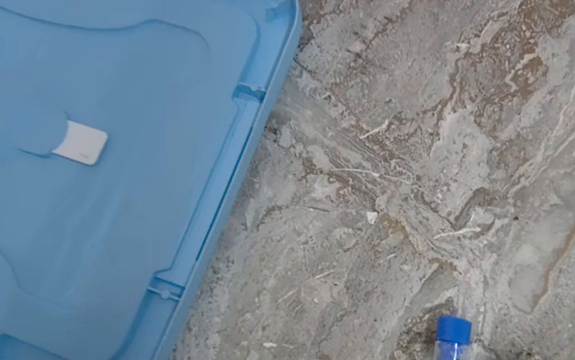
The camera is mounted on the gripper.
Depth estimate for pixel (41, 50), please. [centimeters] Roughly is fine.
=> ~34 cm
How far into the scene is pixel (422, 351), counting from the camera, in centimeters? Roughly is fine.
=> ~21 cm
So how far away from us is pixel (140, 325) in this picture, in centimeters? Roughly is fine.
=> ~26 cm
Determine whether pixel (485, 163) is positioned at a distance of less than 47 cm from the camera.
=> Yes
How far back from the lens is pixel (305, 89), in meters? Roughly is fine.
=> ~0.28 m
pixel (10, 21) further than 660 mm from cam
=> No
